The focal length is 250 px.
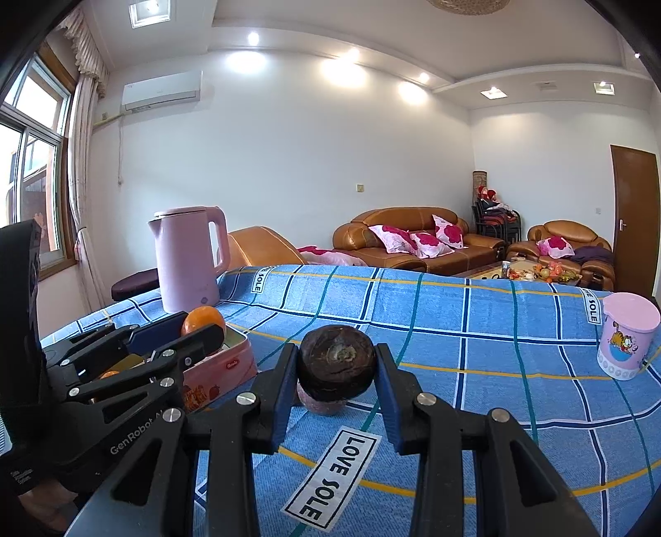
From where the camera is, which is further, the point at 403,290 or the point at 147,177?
the point at 147,177

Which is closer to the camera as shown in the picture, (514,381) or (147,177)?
(514,381)

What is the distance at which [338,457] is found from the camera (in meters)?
0.17

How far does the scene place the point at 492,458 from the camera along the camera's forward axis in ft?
0.16

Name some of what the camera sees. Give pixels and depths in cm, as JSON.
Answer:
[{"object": "dark brown wrinkled round fruit", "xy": [337, 364], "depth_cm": 10.5}]

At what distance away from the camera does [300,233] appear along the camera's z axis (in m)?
2.52

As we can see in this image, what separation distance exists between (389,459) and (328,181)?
2.67 m

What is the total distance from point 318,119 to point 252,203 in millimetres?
1175

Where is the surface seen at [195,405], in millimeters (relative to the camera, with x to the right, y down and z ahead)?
(-143, 125, 213)

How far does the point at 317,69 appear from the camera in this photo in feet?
6.94

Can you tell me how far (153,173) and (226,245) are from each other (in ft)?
6.43

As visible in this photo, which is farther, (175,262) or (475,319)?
(175,262)

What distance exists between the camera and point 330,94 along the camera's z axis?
227.5 cm

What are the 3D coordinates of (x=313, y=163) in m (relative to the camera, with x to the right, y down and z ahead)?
(-0.209, -1.248, 2.409)

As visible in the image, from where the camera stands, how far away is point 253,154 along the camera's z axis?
2.10 meters

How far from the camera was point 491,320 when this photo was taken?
309mm

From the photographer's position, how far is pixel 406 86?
2.68 m

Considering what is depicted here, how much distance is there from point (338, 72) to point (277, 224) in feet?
6.67
